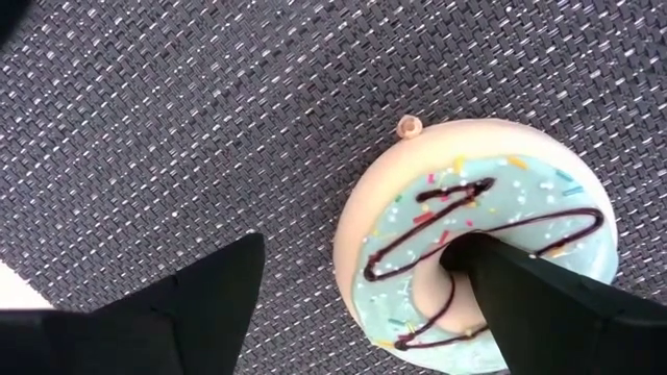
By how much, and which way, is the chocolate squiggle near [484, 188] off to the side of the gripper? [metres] My estimate is 0.028 metres right.
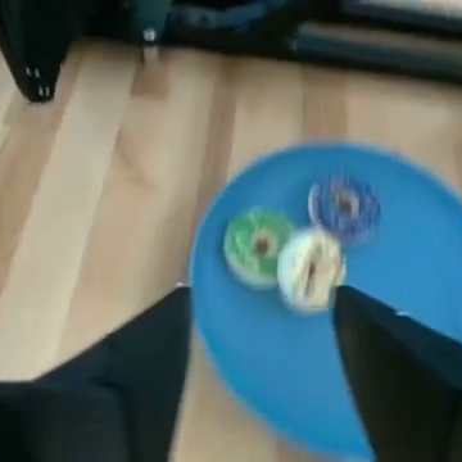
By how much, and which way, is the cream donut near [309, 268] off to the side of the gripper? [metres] My estimate is 0.037 metres right.
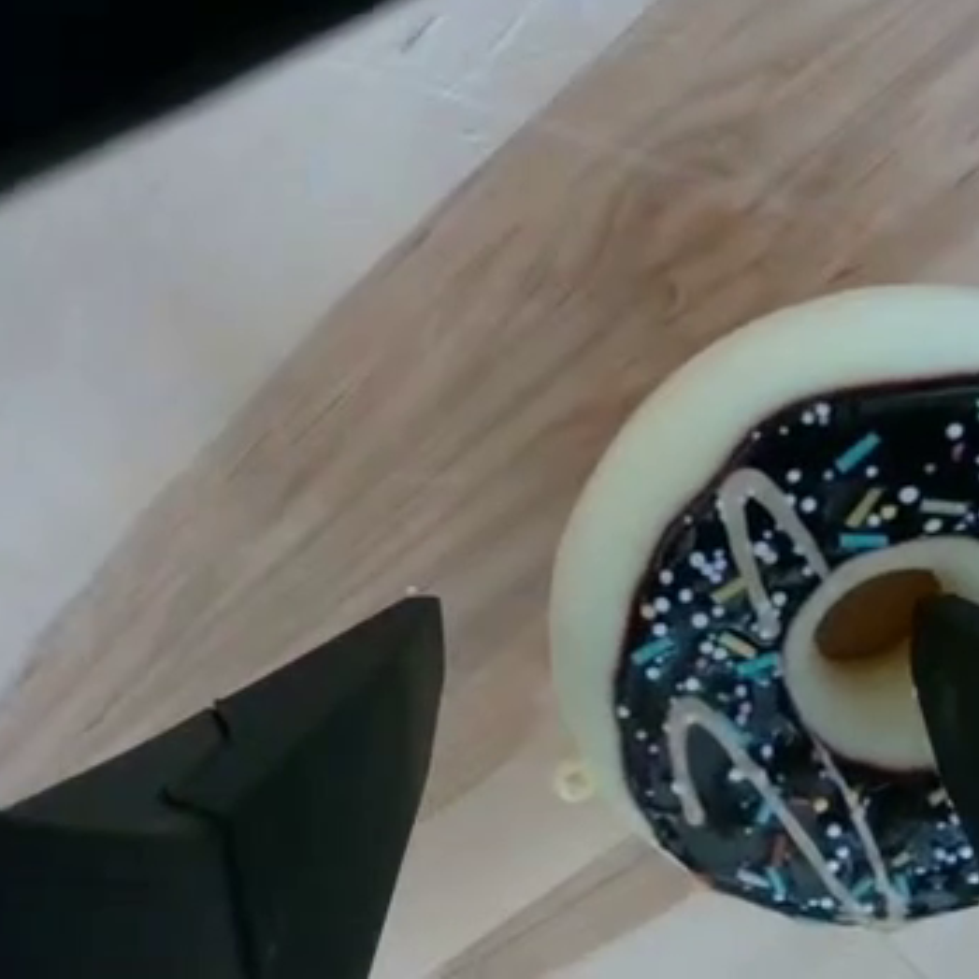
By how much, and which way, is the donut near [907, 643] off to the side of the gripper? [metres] My estimate is 0.026 metres right.
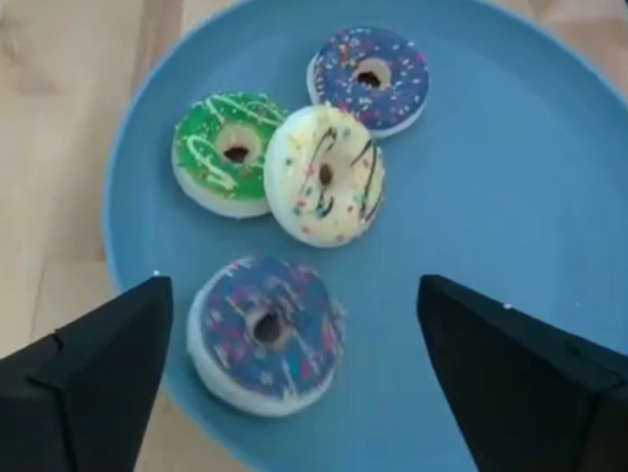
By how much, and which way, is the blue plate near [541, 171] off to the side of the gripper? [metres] My estimate is 0.102 metres right.
